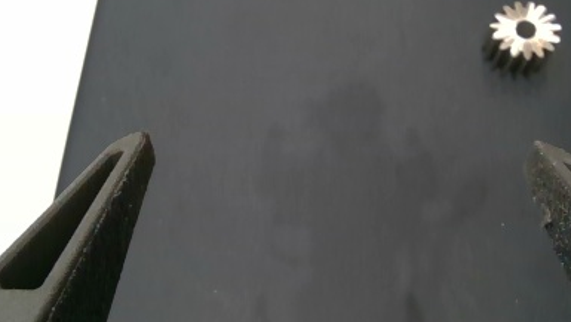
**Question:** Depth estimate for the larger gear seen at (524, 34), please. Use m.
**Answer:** approx. 0.372 m

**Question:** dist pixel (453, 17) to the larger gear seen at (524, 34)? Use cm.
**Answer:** approx. 6.2 cm

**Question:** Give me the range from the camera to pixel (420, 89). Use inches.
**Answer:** approx. 15.4 in

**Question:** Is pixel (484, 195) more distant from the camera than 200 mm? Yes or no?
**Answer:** yes

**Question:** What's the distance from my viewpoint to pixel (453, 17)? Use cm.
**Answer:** approx. 40.8 cm

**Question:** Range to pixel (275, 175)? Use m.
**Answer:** approx. 0.383 m

